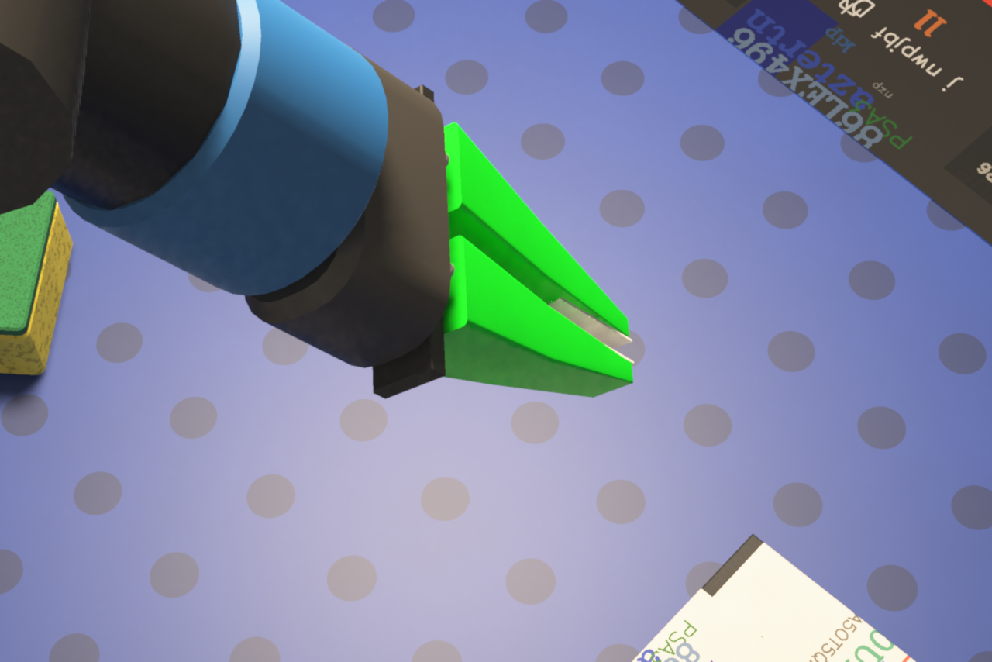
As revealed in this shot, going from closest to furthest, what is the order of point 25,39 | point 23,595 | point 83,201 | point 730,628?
point 25,39 < point 83,201 < point 730,628 < point 23,595

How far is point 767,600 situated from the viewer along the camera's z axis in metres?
0.815

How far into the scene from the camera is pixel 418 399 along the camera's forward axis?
907mm

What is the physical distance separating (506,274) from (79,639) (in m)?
0.356

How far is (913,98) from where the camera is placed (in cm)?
182.7

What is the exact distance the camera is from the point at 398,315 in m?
0.532

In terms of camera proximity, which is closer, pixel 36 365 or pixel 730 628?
pixel 730 628

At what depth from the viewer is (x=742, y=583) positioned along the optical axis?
0.819m

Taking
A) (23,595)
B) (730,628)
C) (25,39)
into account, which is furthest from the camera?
(23,595)

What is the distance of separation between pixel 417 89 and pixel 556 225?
14.62 inches

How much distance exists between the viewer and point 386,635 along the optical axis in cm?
85.3

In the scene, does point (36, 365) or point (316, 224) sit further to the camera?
point (36, 365)

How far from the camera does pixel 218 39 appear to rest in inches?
18.79

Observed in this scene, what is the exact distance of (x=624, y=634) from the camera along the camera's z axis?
850mm

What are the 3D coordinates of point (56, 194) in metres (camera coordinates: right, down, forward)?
(-0.202, -0.063, 0.968)

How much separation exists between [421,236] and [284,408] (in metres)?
0.381

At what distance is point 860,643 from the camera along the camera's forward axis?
31.68 inches

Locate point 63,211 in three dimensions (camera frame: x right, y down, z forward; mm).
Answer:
(-198, -55, 963)

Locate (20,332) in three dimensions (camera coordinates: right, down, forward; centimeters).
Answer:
(-20.0, 0.1, 88.7)

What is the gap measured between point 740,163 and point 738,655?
0.846 feet

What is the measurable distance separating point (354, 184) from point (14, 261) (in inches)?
16.95

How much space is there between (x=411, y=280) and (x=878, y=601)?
0.387m

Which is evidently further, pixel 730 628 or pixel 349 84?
pixel 730 628
